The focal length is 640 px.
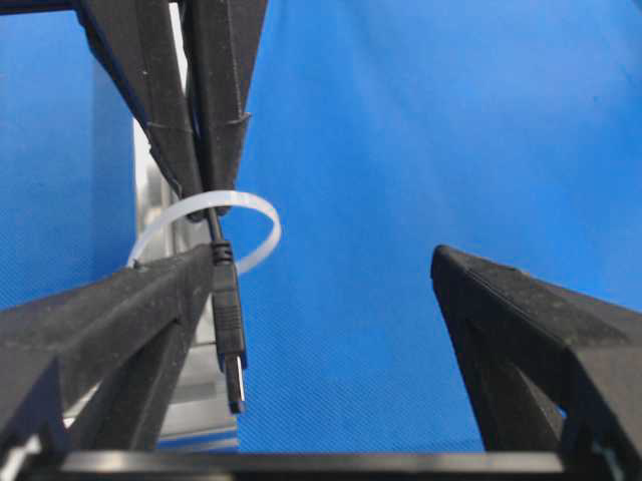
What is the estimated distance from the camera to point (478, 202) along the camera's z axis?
29.6 cm

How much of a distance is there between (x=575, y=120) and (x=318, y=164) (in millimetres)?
141

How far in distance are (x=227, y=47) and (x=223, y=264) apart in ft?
0.203

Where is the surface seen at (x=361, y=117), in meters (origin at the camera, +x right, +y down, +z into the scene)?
(0.026, -0.059, 0.318)

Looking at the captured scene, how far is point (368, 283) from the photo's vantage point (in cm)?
26.6

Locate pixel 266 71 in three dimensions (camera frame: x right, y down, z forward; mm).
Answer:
(-22, -86, 330)

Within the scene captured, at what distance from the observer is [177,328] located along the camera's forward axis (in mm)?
131

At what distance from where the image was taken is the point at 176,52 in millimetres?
179

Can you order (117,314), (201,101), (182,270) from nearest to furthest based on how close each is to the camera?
(117,314) → (182,270) → (201,101)

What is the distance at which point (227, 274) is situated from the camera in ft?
0.584

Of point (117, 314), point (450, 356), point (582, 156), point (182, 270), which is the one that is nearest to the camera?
point (117, 314)

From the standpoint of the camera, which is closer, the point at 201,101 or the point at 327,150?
the point at 201,101

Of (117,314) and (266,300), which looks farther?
(266,300)

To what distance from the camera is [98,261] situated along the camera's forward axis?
0.260 m

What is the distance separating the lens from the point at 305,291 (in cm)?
26.2

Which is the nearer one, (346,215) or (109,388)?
(109,388)

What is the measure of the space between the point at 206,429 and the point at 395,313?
0.093 metres

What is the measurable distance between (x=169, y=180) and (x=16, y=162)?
0.421 feet

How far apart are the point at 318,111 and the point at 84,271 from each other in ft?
0.447

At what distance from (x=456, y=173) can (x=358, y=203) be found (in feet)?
0.173

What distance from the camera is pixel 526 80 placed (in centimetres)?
34.6

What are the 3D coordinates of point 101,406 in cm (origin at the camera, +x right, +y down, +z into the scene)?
(-3.7, 3.0, 11.3)

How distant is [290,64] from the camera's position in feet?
1.099
